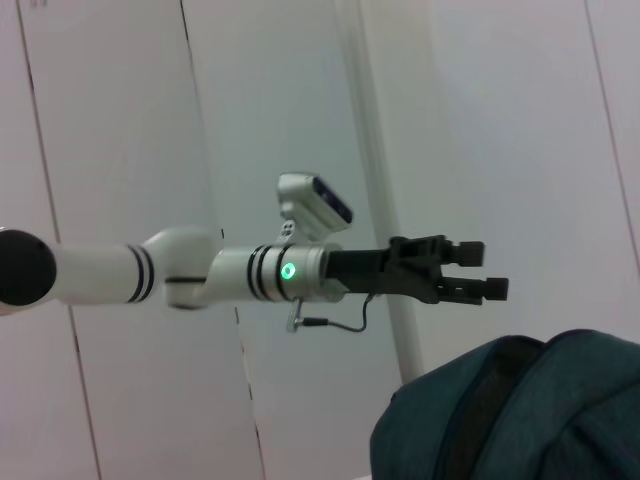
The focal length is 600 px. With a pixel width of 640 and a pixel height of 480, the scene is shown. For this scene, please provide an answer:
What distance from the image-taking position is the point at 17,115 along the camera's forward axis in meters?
1.437

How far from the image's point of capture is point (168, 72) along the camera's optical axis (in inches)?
58.09

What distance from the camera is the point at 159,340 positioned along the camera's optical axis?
1.435 meters

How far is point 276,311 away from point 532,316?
2.279ft

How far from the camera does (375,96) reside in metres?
1.417

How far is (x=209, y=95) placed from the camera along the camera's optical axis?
1.477 m

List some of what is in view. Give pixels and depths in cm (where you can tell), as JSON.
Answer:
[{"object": "tiled wall", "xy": [121, 150], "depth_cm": 145.9}, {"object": "bag", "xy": [521, 409]}]

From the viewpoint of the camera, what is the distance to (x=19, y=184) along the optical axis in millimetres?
1429

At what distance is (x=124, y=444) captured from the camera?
140.9 cm

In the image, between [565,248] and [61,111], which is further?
[61,111]

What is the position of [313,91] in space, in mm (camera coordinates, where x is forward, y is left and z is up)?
(1477, 32, 367)

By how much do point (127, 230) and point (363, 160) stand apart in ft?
1.934

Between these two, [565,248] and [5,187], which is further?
[5,187]

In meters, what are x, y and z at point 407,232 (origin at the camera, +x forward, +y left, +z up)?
(1.340, -0.179, 0.021)

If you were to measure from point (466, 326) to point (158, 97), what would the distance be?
2.976 ft

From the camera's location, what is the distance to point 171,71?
1.476 meters

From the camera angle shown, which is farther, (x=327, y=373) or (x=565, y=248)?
(x=327, y=373)

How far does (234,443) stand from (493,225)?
2.755 ft
